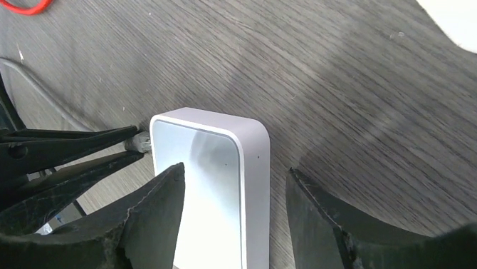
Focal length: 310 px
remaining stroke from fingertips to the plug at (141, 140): 5.6 cm.
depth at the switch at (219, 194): 15.4 cm.
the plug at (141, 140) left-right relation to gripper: Left.
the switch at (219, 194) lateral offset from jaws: 0.6 cm left.
